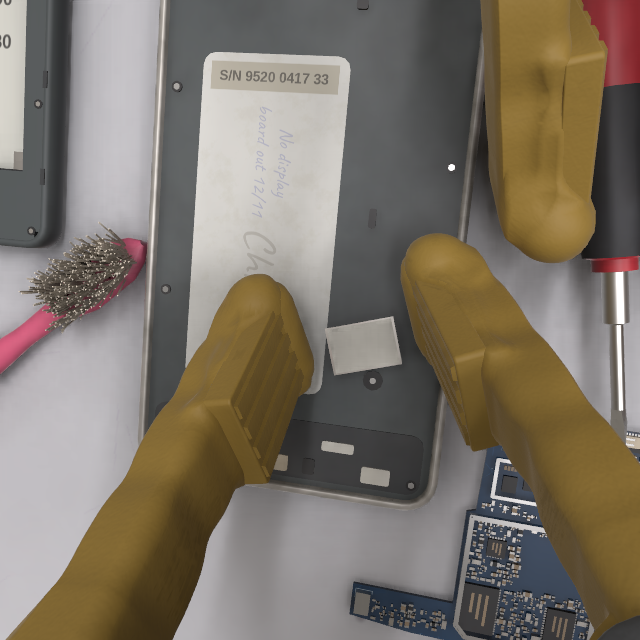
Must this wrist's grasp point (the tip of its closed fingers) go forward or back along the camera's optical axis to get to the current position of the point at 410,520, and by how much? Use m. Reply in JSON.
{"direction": "forward", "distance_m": 0.018}

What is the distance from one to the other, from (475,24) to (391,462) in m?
0.104

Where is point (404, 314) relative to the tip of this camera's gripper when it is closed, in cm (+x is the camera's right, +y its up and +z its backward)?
(1.2, 0.0, -0.7)

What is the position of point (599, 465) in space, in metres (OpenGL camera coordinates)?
(0.034, -0.018, -0.072)

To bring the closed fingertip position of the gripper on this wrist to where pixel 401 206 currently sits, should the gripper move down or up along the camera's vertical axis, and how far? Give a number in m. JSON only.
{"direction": "up", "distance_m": 0.025}

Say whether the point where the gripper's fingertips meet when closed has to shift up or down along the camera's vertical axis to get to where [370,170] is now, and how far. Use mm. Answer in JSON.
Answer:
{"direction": "up", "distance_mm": 33}

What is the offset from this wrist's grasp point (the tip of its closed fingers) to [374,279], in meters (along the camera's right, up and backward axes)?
(0.005, 0.008, -0.007)

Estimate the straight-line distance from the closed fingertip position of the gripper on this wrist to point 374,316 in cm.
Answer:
0.9

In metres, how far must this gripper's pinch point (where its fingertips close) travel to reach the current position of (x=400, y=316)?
0.013

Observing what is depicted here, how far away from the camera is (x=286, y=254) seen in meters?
0.145

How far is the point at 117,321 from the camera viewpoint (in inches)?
6.37

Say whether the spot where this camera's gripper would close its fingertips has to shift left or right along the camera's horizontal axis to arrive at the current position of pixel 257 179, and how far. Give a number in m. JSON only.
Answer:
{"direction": "left", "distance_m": 0.023}

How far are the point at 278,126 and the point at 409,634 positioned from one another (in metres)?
0.135

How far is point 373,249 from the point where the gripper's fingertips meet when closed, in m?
0.017

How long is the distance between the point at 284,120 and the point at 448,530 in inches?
4.35

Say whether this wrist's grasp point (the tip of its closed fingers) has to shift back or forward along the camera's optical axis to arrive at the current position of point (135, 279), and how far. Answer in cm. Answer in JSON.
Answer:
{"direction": "forward", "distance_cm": 2.4}

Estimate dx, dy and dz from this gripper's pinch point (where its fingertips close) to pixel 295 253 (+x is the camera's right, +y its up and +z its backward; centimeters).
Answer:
(-1.4, 1.4, -0.9)

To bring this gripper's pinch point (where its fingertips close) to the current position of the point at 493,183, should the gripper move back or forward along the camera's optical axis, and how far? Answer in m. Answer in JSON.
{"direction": "back", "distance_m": 0.019}

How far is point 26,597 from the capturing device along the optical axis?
0.580 ft

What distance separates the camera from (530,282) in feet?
0.466
